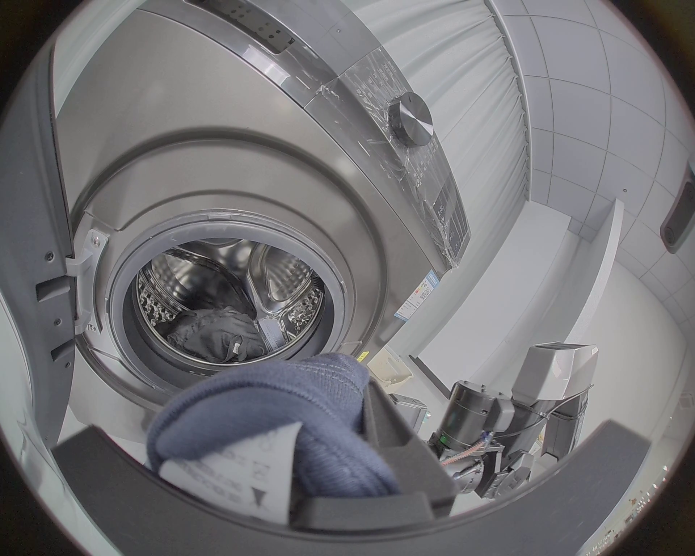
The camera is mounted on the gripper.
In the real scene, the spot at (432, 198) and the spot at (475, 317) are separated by 2452 millimeters, point to point.
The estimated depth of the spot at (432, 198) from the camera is 226 millimeters.
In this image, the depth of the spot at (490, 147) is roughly 1034 millimeters.
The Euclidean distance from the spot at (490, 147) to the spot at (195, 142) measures 1779 millimeters.
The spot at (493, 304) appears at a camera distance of 1976 millimeters.
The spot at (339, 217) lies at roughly 200 millimeters from the camera.
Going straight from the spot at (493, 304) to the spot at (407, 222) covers 2505 millimeters.
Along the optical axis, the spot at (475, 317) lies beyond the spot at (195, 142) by 1961 millimeters.
